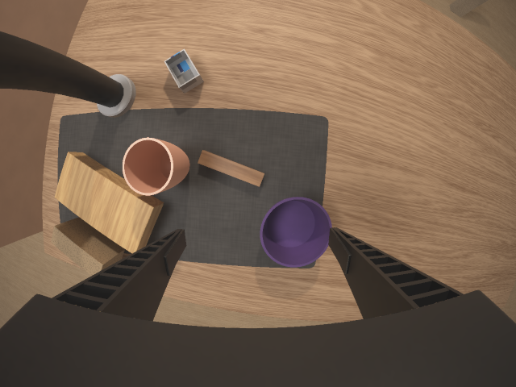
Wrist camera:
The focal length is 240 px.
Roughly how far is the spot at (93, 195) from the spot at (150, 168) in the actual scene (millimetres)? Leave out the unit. 133
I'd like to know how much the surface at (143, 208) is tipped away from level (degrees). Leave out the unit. 1
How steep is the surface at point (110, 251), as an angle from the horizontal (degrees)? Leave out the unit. 90
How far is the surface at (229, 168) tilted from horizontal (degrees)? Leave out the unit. 0
